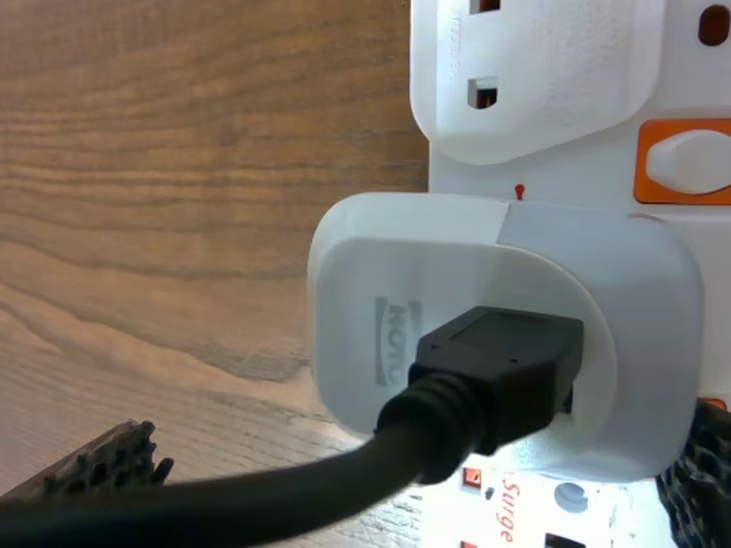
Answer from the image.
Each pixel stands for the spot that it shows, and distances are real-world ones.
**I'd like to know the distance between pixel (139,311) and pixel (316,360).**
Approx. 14.1 cm

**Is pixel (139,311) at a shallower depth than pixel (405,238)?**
Nope

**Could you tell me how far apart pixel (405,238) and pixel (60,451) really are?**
Approx. 26.4 cm

